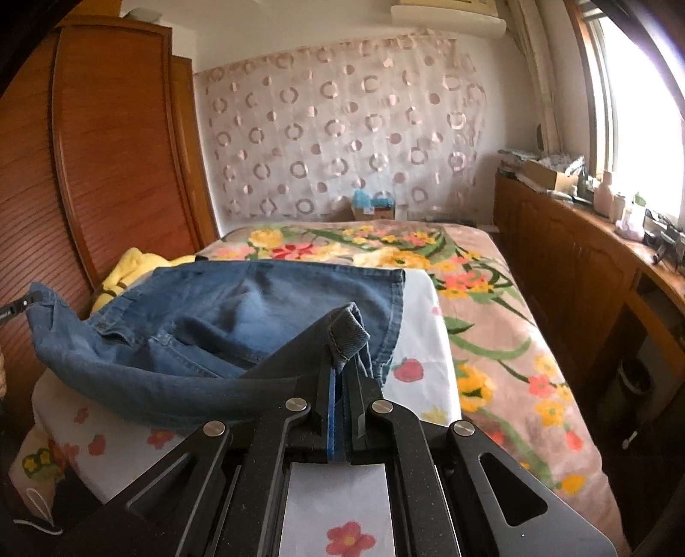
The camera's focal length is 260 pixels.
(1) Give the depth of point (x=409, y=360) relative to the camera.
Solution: about 27.6 centimeters
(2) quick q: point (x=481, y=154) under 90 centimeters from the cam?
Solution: no
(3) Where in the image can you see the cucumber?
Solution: I can't tell, because I don't see any cucumber.
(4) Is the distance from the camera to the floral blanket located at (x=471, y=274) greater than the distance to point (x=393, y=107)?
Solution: no
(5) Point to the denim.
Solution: (x=222, y=312)
